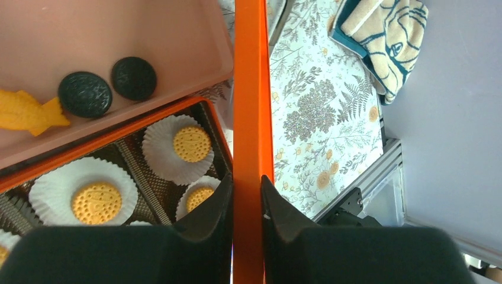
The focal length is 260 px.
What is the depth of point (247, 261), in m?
0.117
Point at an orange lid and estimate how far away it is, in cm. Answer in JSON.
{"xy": [248, 89], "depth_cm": 13.9}
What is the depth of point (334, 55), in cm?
49.5
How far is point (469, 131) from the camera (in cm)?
56.6
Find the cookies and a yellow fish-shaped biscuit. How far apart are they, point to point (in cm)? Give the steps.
Cookies: pixel (191, 143), depth ≈ 32.5 cm
Yellow fish-shaped biscuit: pixel (26, 110), depth ≈ 22.2 cm
Gap across the image ≈ 12.5 cm
Depth gap = 32.5 − 22.2 = 10.3 cm
Total distance = √(gap across the image² + depth gap²) = √(12.5² + 10.3²) = 16.2 cm
